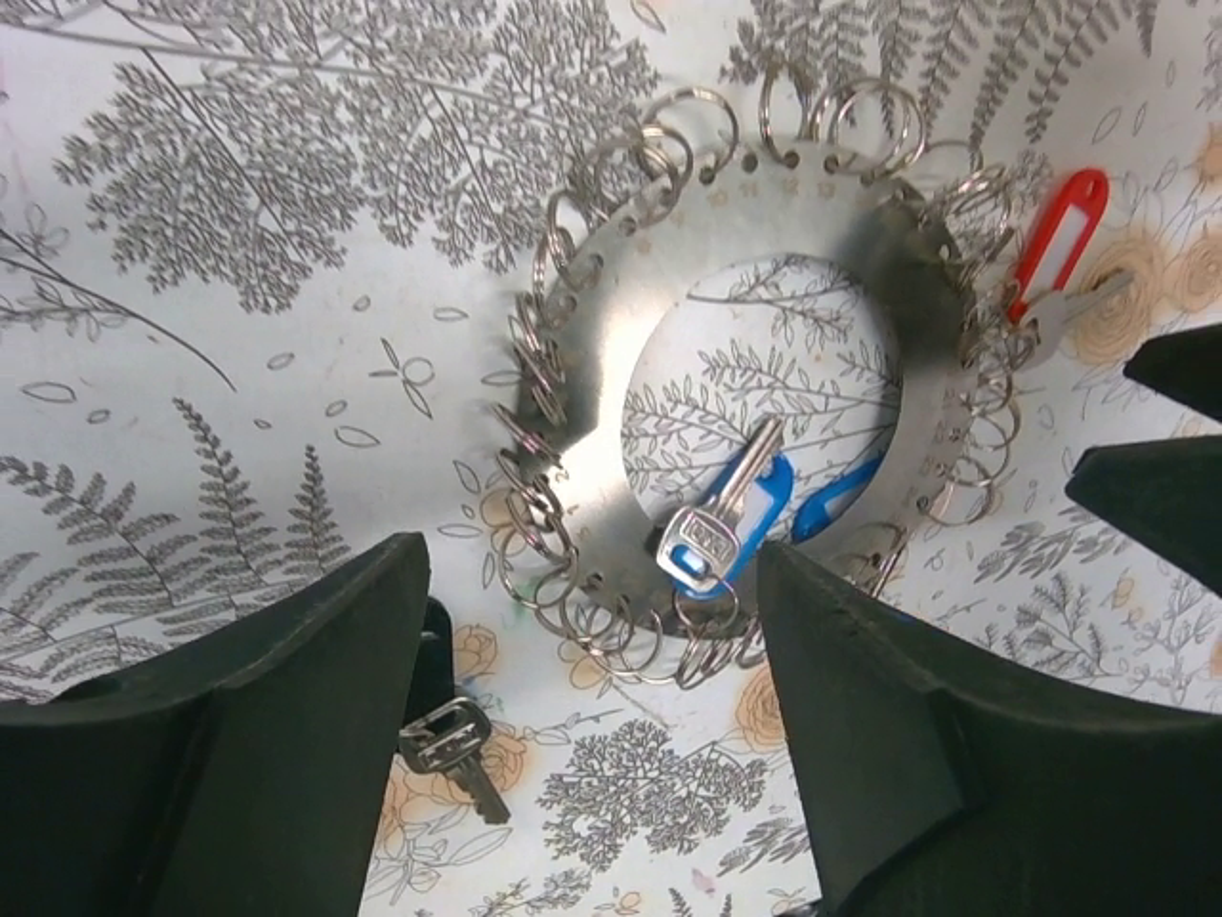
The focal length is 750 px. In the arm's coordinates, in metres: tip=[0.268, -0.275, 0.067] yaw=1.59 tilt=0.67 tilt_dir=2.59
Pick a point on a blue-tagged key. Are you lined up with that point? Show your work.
Blue-tagged key: pixel (812, 516)
Where the gripper would land if it went straight down: (517, 480)
Gap right in the image: about 0.092 m
Gap up in the image: about -0.024 m
Image right, in the arm's axes = (cos(yaw), sin(yaw)) = (cos(1.59), sin(1.59)) = (-0.019, 1.000)
Image up, in the arm's axes = (-sin(yaw), cos(yaw)) = (-1.000, -0.019)
Move = gap right * image right + gap up * image up = 0.092 * (-0.019, 1.000) + (-0.024) * (-1.000, -0.019) = (0.022, 0.092) m
New position = tip + move = (0.268, -0.275) + (0.022, 0.092) = (0.290, -0.183) m
Distance to move = sqrt(0.022^2 + 0.092^2) = 0.095 m
Lined up (within 0.02 m)? 0.095 >= 0.02, so no
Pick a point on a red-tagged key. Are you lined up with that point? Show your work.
Red-tagged key: pixel (1062, 234)
Where the gripper would land if it went straight down: (517, 480)
Gap right in the image: about 0.171 m
Gap up in the image: about 0.060 m
Image right, in the arm's axes = (cos(yaw), sin(yaw)) = (cos(1.59), sin(1.59)) = (-0.019, 1.000)
Image up, in the arm's axes = (-sin(yaw), cos(yaw)) = (-1.000, -0.019)
Move = gap right * image right + gap up * image up = 0.171 * (-0.019, 1.000) + 0.060 * (-1.000, -0.019) = (-0.063, 0.170) m
New position = tip + move = (0.268, -0.275) + (-0.063, 0.170) = (0.205, -0.105) m
Distance to move = sqrt((-0.063)^2 + 0.170^2) = 0.181 m
Lined up (within 0.02 m)? 0.181 >= 0.02, so no
